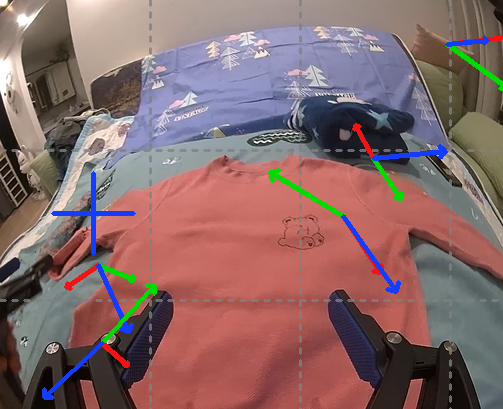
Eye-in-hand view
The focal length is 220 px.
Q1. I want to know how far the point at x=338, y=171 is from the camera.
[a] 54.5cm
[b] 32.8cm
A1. [b]

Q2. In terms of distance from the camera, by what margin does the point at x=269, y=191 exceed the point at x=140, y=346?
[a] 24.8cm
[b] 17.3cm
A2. [a]

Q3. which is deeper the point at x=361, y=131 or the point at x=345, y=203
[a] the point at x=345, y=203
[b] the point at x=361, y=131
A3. [b]

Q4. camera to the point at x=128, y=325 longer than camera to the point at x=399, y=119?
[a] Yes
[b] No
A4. [b]

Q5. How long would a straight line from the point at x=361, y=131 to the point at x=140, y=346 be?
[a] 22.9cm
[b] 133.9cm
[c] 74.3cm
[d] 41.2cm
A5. [d]

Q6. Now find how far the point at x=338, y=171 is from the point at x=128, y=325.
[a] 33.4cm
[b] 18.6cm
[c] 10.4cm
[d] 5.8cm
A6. [a]

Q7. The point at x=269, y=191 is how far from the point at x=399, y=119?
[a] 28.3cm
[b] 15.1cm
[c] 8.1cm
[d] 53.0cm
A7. [a]

